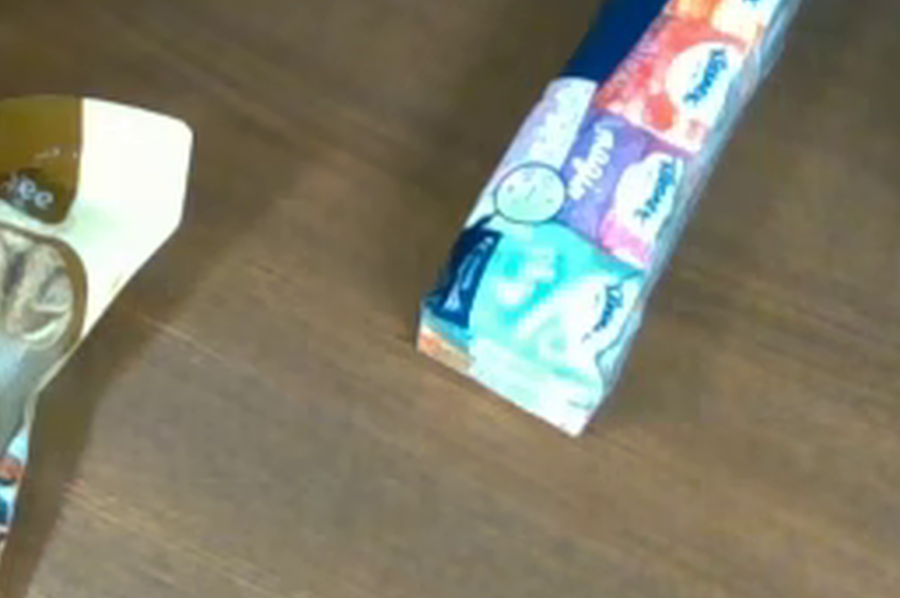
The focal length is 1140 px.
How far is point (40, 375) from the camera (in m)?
0.45
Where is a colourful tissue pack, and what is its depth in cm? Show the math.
Location: (530, 319)
Edges: (566, 72), (717, 153)
Size in the image = sqrt((717 - 566)**2 + (153 - 72)**2) = 171 px
Real size ~ 6.5 cm
Depth = focal length * real size / size in the image = 1140 * 6.5 / 171 = 43.3 cm
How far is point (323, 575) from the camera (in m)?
0.43
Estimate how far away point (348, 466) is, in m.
0.44
